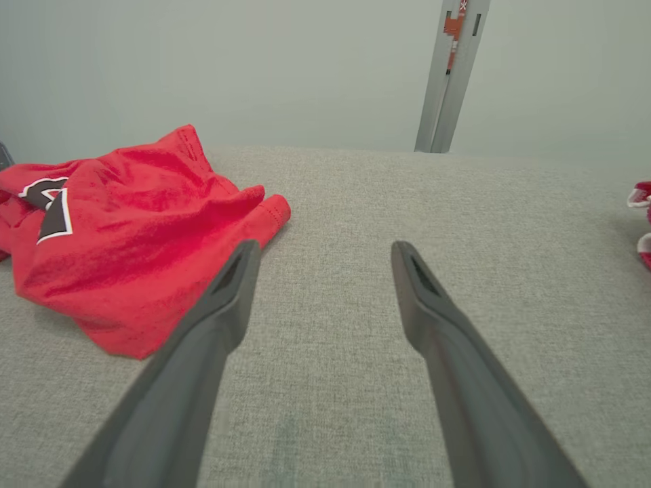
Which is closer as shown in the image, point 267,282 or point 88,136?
point 267,282

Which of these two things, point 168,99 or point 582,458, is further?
point 168,99

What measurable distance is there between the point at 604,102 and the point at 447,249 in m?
0.659

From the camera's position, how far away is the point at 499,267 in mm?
239

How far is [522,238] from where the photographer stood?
26.5 centimetres

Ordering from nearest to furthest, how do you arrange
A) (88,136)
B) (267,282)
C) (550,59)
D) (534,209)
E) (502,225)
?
(267,282)
(502,225)
(534,209)
(550,59)
(88,136)

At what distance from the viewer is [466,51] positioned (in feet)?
1.952

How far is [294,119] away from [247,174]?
1.263ft

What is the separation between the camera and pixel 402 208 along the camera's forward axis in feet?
0.964

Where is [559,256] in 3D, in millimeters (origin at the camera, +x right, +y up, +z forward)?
(174, -9, 249)

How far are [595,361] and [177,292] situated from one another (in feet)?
0.789

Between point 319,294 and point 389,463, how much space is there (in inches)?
3.88

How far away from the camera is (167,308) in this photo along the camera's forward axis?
18.5cm

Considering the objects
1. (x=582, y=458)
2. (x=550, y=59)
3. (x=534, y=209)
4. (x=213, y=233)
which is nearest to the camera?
(x=582, y=458)

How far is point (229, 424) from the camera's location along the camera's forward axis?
159 millimetres

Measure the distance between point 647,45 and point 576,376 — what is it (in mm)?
735

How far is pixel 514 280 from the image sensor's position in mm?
230

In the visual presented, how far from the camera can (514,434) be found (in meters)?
0.055

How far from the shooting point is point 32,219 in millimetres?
208

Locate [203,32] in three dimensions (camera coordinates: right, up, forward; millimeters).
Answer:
(-223, 389, 580)

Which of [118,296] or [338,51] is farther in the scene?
[338,51]

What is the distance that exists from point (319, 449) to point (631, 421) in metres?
0.155

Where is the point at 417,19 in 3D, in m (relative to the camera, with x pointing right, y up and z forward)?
(0.160, 0.392, 0.564)
